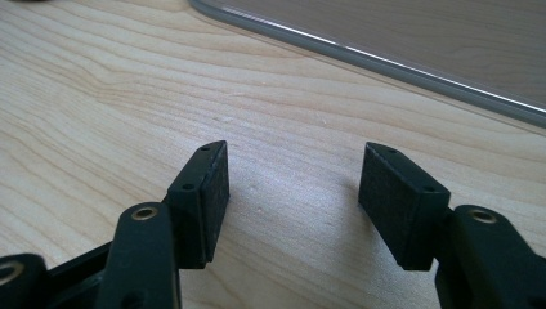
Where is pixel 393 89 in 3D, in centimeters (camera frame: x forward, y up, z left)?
(13.5, 3.1, -5.9)

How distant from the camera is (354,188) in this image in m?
0.11

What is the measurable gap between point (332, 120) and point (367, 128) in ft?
0.05

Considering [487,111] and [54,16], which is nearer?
[487,111]

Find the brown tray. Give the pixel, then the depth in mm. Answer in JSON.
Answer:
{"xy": [419, 39], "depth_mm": 152}

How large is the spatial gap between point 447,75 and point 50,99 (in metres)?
0.19

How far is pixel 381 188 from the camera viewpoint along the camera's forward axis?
8.0 centimetres

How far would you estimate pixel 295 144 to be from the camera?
11.9 centimetres

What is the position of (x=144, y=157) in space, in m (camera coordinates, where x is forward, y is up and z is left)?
(0.116, -0.001, 0.053)

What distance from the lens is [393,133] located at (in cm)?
12.3

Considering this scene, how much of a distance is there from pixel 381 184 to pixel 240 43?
4.33 inches

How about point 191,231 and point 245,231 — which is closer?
point 191,231

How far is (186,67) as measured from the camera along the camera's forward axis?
14.2 cm

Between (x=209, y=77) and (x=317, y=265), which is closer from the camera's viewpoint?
(x=317, y=265)

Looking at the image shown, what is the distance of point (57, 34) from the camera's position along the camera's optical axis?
154 mm

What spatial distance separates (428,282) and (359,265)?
2.3cm

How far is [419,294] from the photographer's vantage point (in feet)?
0.30

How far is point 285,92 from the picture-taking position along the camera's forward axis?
0.13m
